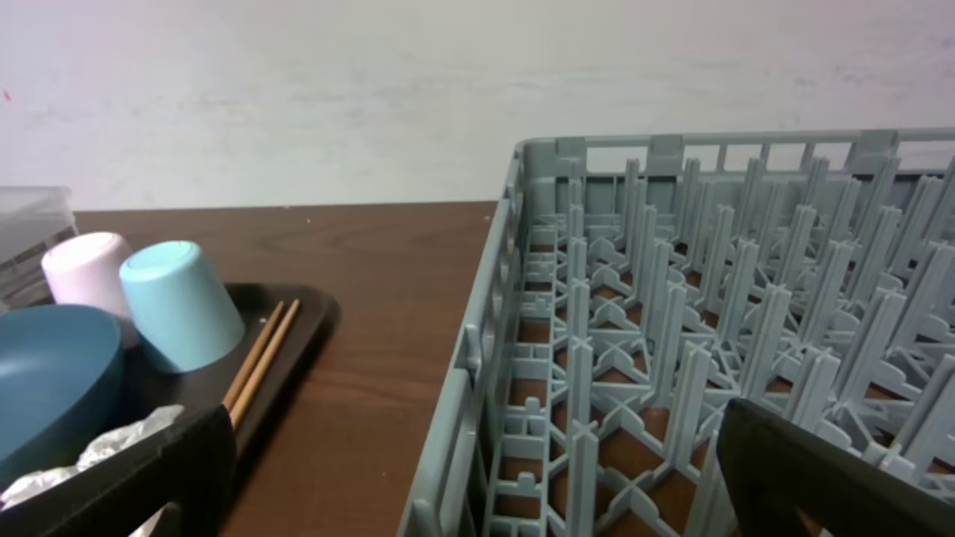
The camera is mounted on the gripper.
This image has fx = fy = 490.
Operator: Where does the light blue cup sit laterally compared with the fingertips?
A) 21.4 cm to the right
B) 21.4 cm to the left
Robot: B
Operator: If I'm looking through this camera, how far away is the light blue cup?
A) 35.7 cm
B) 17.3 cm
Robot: A
